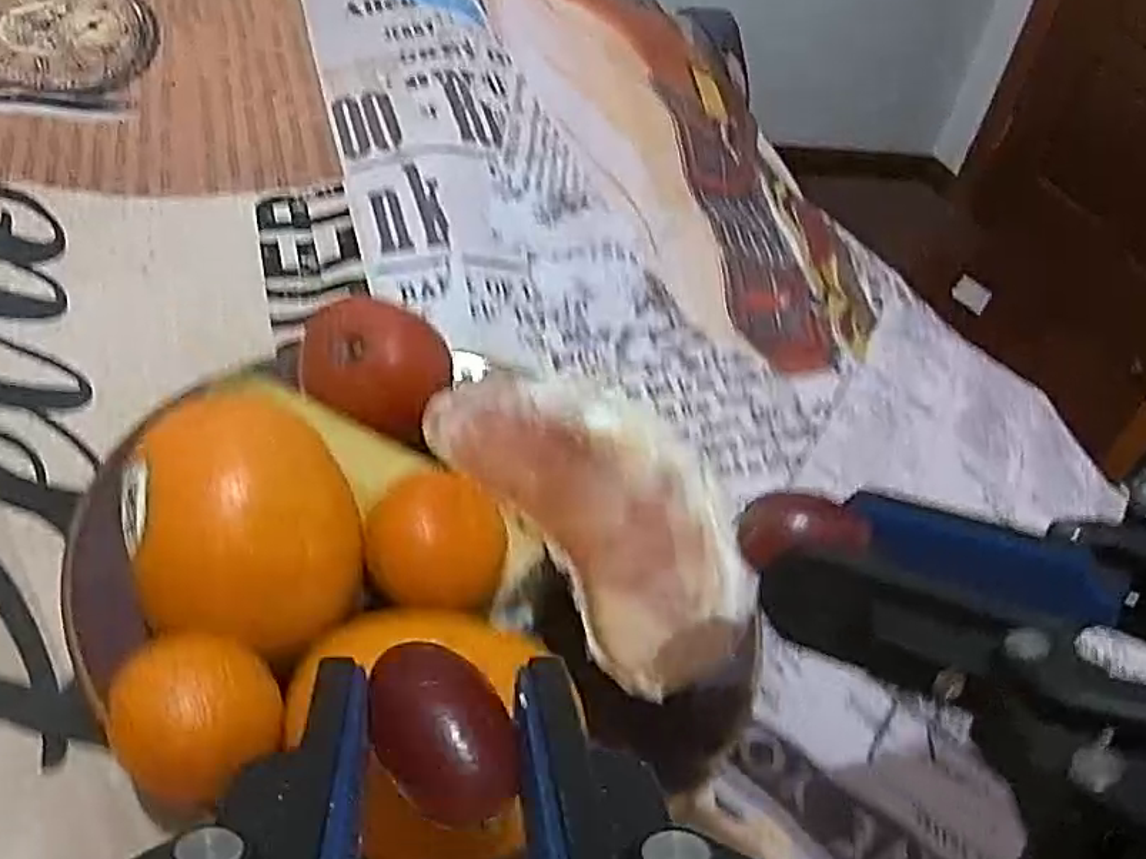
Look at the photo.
If I'm looking through this camera, how far away is the small dark red fruit at column 440, row 729? (Unit: inches) Roughly is fine.
Answer:
5 in
Verify: width of the small dark red fruit at column 440, row 729 > 2 in?
(A) No (B) Yes
Answer:
A
